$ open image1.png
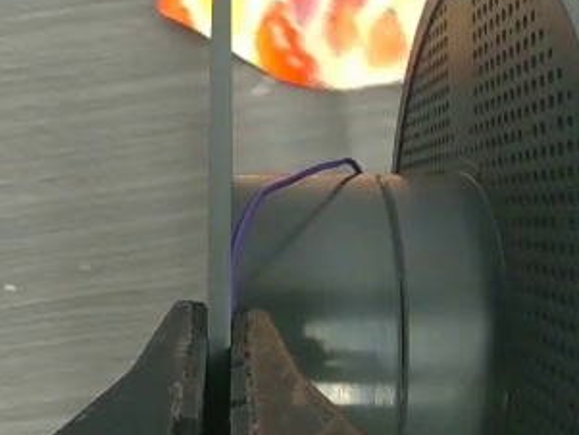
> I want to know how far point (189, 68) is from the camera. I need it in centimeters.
40.5 centimeters
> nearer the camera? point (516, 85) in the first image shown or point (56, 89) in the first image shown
point (516, 85) in the first image shown
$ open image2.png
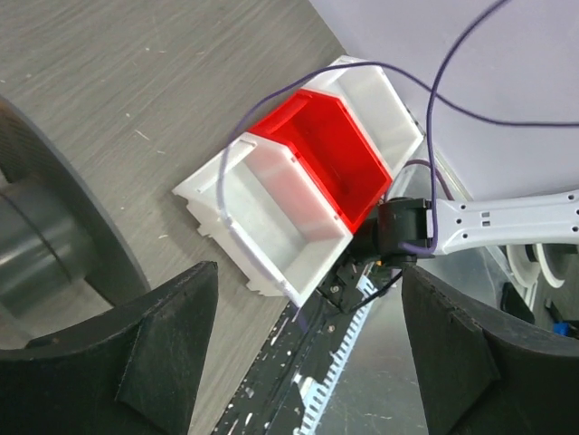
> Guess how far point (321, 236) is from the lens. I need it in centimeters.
51.5 centimeters
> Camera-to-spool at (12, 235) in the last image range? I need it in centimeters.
24.6 centimeters
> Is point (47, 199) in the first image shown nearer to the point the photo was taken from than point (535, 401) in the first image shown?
no
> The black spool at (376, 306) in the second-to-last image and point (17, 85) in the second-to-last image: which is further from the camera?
point (17, 85) in the second-to-last image
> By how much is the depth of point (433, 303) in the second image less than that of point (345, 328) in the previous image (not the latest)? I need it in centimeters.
7.4 centimeters
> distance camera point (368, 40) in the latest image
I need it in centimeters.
66.8 centimeters
